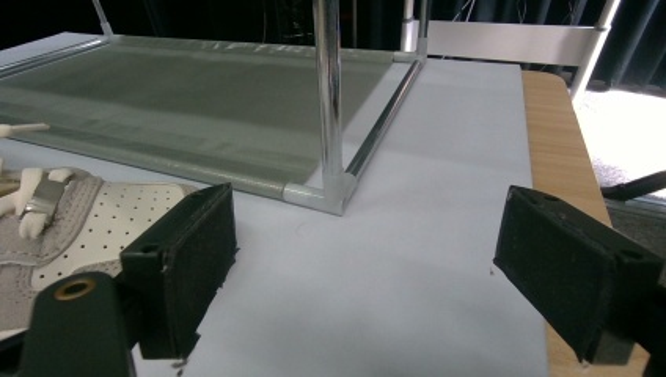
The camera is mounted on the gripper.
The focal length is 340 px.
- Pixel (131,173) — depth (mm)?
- Depth: 232mm.
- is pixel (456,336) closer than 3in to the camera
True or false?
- False
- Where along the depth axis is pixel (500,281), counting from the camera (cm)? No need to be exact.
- The camera is 15cm from pixel (500,281).
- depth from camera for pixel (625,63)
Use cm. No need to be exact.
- It's 144cm away.
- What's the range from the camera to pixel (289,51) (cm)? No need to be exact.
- Approximately 42cm.
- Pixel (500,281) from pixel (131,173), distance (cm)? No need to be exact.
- Estimated: 23cm.
